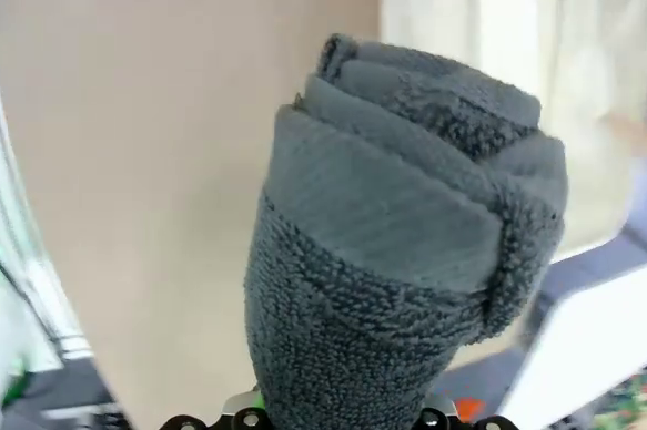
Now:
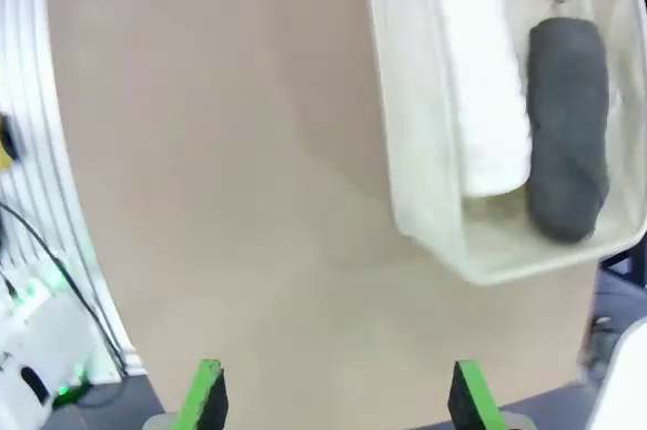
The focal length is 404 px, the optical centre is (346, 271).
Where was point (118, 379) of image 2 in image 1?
[59, 365]
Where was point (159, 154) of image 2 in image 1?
[113, 137]
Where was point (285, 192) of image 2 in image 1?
[257, 179]
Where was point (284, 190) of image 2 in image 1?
[256, 176]
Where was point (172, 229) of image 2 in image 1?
[128, 222]
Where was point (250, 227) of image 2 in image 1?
[216, 217]
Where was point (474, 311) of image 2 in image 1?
hidden
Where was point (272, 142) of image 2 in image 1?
[246, 125]
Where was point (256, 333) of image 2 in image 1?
[219, 322]
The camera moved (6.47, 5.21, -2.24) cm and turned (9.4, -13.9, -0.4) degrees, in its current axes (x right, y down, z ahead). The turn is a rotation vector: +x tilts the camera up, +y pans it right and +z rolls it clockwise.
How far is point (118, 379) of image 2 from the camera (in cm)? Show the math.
Match in image 1: (59, 365)
Lens distortion: too large to triangulate
Depth by eye ≈ 58.8 cm
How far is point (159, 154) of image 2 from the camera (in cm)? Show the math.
Match in image 1: (113, 137)
Lens distortion: too large to triangulate
Depth by eye ≈ 33.9 cm
